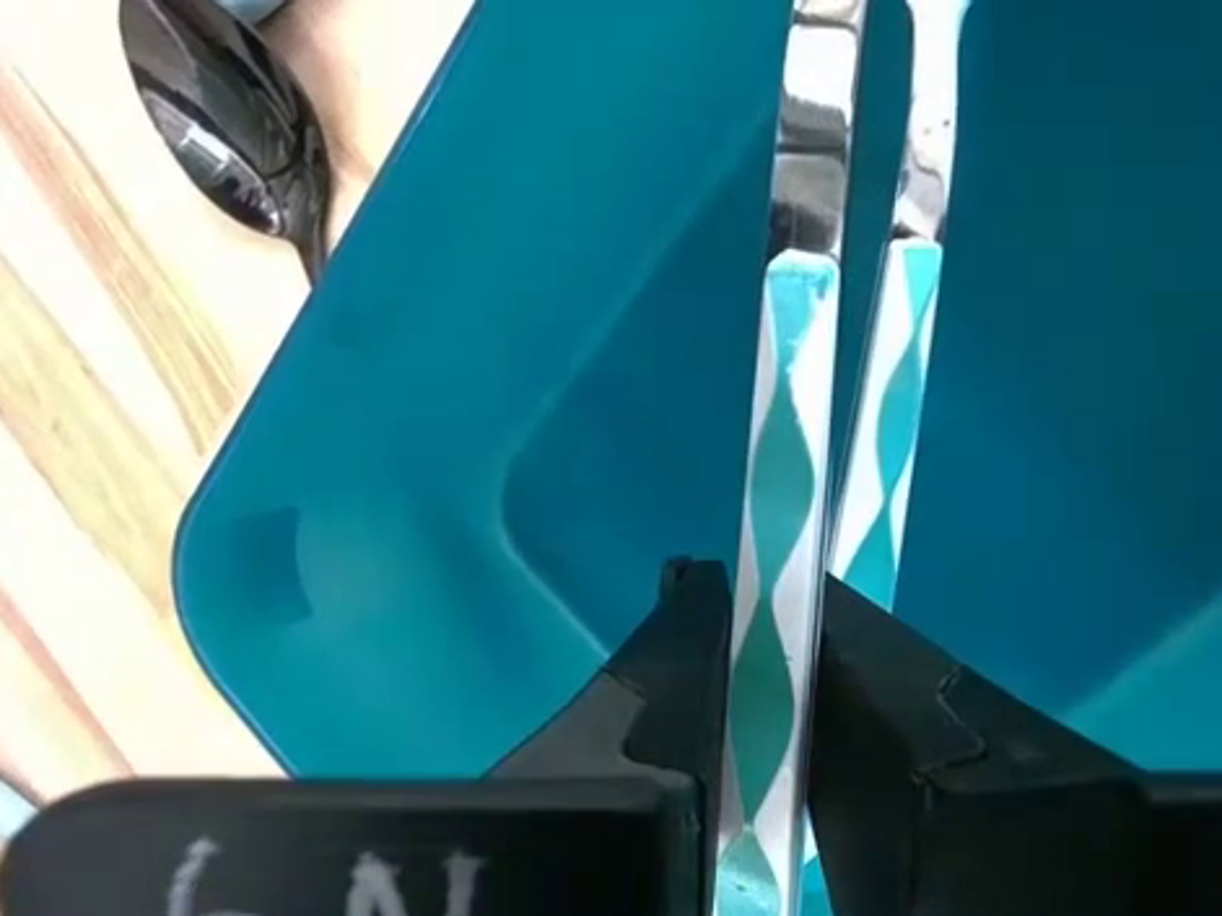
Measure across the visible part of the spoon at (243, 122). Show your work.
Actual size ≈ 2.9 cm
Edge pixels: (184, 165), (296, 85)
Size in the image = sqrt((296 - 184)^2 + (165 - 85)^2) = 138 px
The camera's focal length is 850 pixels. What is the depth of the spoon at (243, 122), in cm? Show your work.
Distance = focal length * actual size / size in the image = 850 * 2.9 / 138 = 17.9 cm
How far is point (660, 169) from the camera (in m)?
0.133
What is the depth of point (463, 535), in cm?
16.8
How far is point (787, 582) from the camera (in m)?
0.077
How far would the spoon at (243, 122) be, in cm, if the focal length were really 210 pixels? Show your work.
Distance = focal length * actual size / size in the image = 210 * 2.9 / 138 = 4.4 cm
